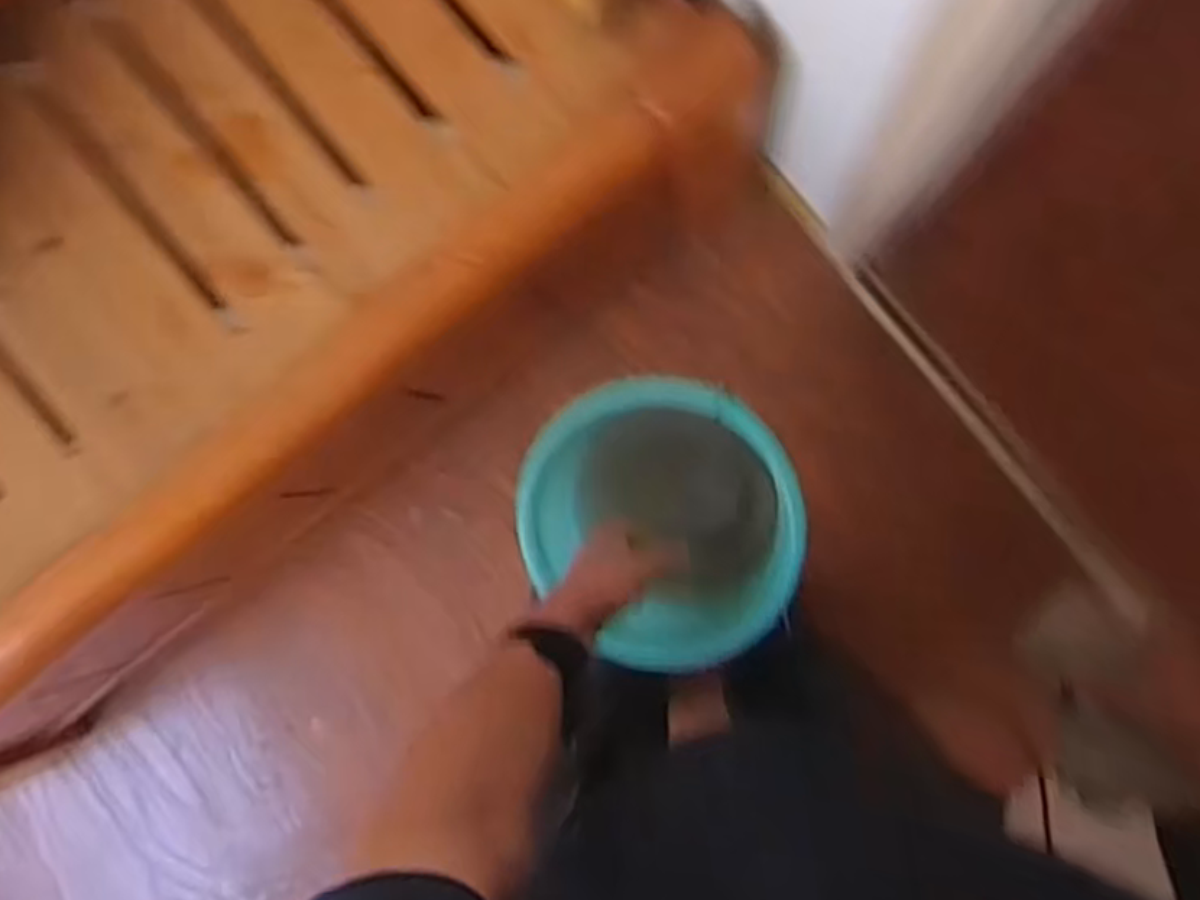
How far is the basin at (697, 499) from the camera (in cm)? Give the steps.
Edge pixels: (665, 376), (665, 675)
Physical span ≈ 31.3 cm
Span in pixels = 675 - 376 = 299 px
Focal length ≈ 990 px
Depth = focal length · physical span / span in pixels = 990 · 31.3 / 299 = 103.6 cm
